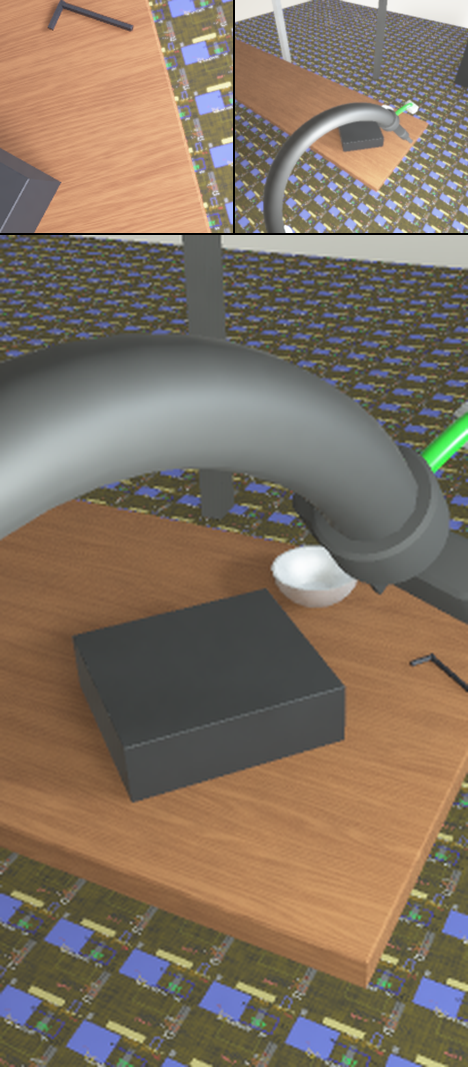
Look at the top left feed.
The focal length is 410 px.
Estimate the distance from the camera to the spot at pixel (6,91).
34.8cm.

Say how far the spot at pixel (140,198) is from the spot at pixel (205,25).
95.1cm.

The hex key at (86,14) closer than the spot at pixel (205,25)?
Yes.

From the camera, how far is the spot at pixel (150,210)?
30.2cm.

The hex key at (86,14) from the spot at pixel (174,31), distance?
88.0cm.

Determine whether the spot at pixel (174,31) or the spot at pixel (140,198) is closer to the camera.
The spot at pixel (140,198).

